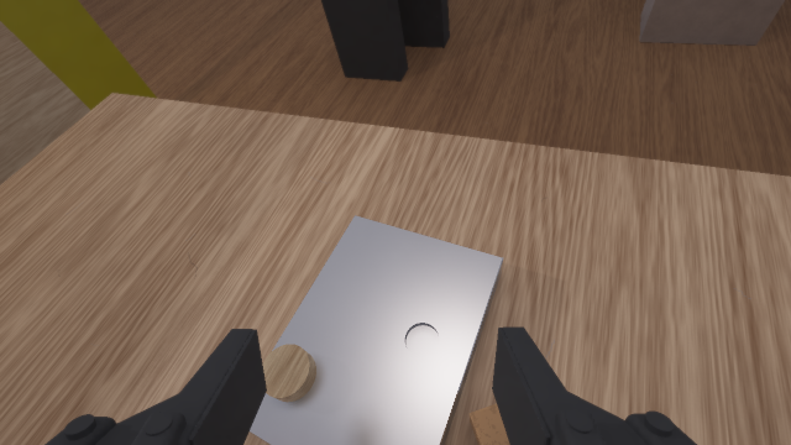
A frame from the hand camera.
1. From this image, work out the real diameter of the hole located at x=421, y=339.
1.6 cm
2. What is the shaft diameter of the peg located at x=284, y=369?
2.3 cm
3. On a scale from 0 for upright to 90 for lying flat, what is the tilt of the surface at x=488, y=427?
90°
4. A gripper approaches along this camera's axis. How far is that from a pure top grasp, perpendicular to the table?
37°
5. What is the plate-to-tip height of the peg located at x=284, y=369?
0.9 cm
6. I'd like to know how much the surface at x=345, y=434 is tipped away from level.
0°
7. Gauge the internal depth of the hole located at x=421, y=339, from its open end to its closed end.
0.4 cm
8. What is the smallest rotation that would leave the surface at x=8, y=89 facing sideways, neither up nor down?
0°
